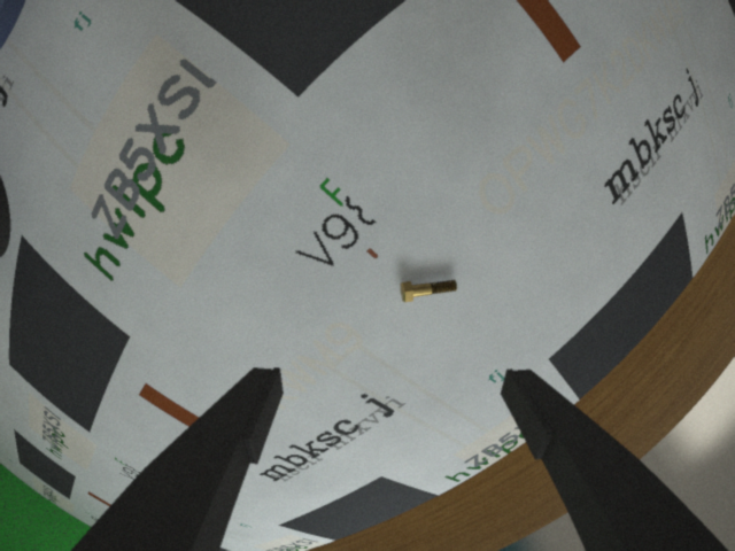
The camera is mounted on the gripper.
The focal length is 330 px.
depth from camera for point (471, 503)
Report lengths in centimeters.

Point (471, 503) sits about 200.7 cm away.

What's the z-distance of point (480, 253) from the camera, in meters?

That's 0.151 m.

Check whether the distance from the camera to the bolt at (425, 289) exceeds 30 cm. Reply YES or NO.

NO

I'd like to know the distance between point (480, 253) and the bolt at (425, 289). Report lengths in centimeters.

approx 3.3 cm

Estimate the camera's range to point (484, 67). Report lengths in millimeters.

I'd say 114 mm.

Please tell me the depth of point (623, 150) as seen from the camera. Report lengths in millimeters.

Around 133 mm.

